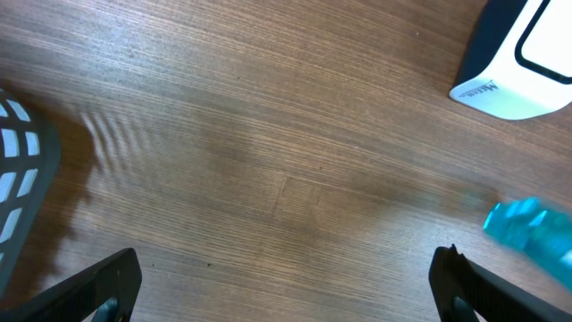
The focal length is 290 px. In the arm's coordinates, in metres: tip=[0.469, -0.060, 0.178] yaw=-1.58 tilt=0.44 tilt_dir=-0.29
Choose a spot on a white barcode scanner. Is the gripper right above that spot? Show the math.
White barcode scanner: pixel (513, 83)
Going straight down, the gripper lands at: (259, 190)
Offset right in the picture ≈ 0.214 m
Offset up in the picture ≈ 0.098 m
Picture right, in the arm's axes = (cos(yaw), sin(yaw)) = (cos(-1.58), sin(-1.58)) = (-0.009, -1.000)
Picture up, in the arm's axes = (-sin(yaw), cos(yaw)) = (1.000, -0.009)
Move = offset right * picture right + offset up * picture up = 0.214 * (-0.009, -1.000) + 0.098 * (1.000, -0.009) = (0.096, -0.215) m
Target = tip + move = (0.469, -0.060) + (0.096, -0.215) = (0.565, -0.275) m
Length of the move = sqrt(0.096^2 + (-0.215)^2) = 0.235 m
Lined up (within 0.02 m)? 0.235 >= 0.02, so no
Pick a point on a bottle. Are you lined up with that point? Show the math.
Bottle: pixel (523, 217)
Going straight down, the gripper lands at: (259, 190)
Offset right in the picture ≈ 0.244 m
Offset up in the picture ≈ -0.022 m
Picture right, in the arm's axes = (cos(yaw), sin(yaw)) = (cos(-1.58), sin(-1.58)) = (-0.009, -1.000)
Picture up, in the arm's axes = (-sin(yaw), cos(yaw)) = (1.000, -0.009)
Move = offset right * picture right + offset up * picture up = 0.244 * (-0.009, -1.000) + (-0.022) * (1.000, -0.009) = (-0.024, -0.244) m
Target = tip + move = (0.469, -0.060) + (-0.024, -0.244) = (0.445, -0.304) m
Length of the move = sqrt((-0.024)^2 + (-0.244)^2) = 0.245 m
Lined up (within 0.02 m)? 0.245 >= 0.02, so no
